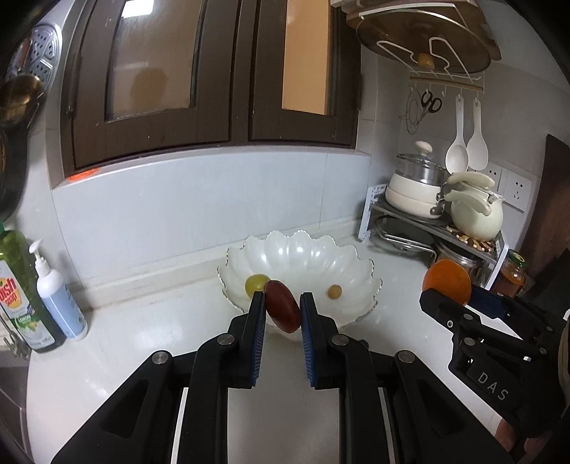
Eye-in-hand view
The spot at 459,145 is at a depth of 38.9 cm.
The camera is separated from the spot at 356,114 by 56.9 cm.
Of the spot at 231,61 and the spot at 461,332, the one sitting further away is the spot at 231,61.
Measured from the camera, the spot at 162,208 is 34.8 cm away.
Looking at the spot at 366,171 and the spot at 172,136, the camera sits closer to the spot at 172,136.
